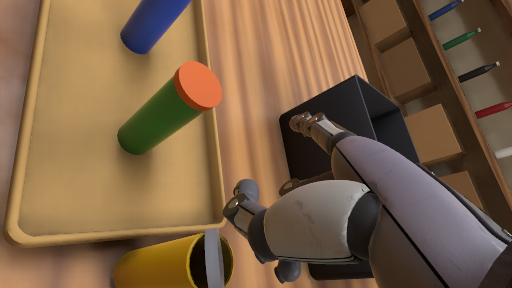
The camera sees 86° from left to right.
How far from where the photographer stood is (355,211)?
76 mm

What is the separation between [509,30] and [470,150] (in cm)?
105.5

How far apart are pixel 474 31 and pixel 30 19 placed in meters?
3.11

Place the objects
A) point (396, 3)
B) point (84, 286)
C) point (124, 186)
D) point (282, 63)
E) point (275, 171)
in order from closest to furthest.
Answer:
point (84, 286)
point (124, 186)
point (275, 171)
point (282, 63)
point (396, 3)

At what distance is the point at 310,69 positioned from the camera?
49.4cm

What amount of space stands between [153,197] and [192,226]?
0.115ft

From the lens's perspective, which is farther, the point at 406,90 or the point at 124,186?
the point at 406,90

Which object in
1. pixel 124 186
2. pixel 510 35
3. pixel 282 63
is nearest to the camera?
pixel 124 186

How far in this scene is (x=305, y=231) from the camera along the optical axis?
82 millimetres

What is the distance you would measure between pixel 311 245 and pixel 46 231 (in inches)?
5.66

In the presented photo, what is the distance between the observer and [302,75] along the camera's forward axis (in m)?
0.46

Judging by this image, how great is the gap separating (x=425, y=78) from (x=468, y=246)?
2.91 meters

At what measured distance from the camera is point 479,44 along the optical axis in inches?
99.92

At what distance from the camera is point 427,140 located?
94.30 inches

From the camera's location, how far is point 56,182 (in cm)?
15.7

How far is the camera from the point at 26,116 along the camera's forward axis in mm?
144

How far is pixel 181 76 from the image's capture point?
5.55 inches

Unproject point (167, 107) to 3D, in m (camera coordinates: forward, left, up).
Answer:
(0.152, 0.049, 0.020)

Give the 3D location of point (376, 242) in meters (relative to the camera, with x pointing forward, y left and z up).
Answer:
(0.068, -0.030, -0.024)

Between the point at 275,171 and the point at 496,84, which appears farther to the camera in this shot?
the point at 496,84

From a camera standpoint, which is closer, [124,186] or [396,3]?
[124,186]

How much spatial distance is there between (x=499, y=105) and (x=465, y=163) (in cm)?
57.2

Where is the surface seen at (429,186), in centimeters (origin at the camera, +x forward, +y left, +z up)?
(7.2, -4.5, -1.1)
